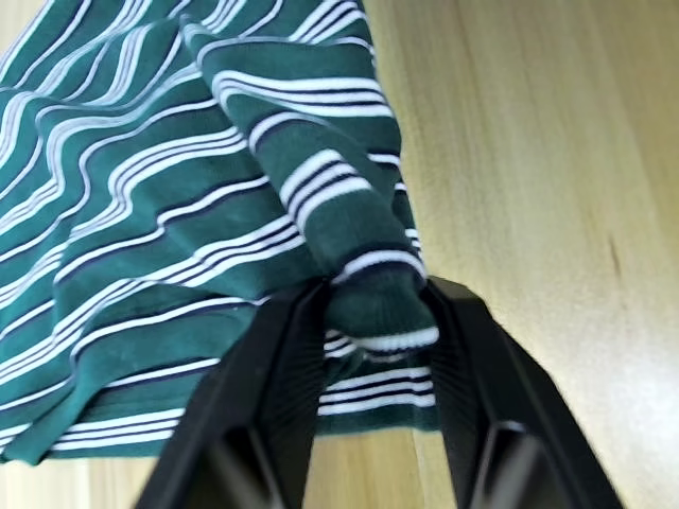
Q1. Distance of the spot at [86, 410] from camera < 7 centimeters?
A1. No

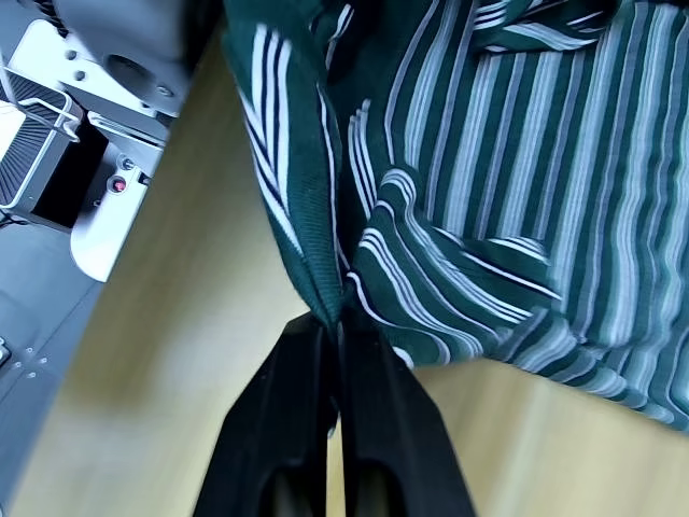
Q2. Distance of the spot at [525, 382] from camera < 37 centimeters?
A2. Yes

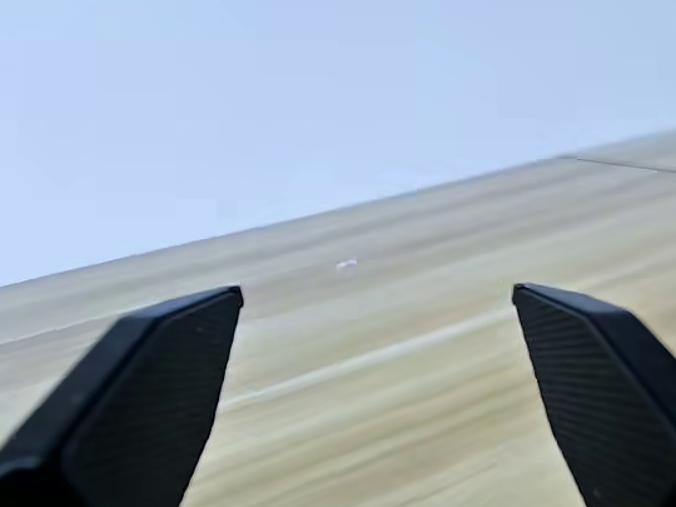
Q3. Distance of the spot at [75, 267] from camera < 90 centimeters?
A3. Yes

